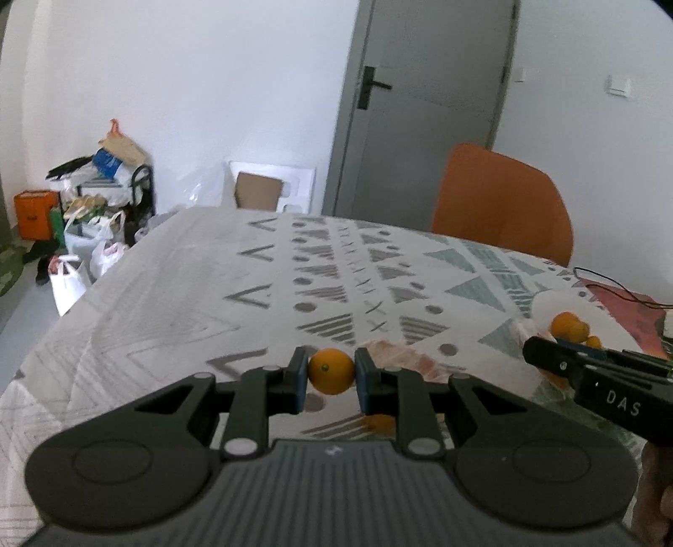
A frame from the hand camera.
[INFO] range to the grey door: 1.43m
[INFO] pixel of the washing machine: No washing machine in view
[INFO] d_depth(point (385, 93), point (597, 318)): 1.08m
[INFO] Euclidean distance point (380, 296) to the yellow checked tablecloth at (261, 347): Can't see any yellow checked tablecloth
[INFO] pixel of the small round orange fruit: (331, 370)
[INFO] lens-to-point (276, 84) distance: 1.35m
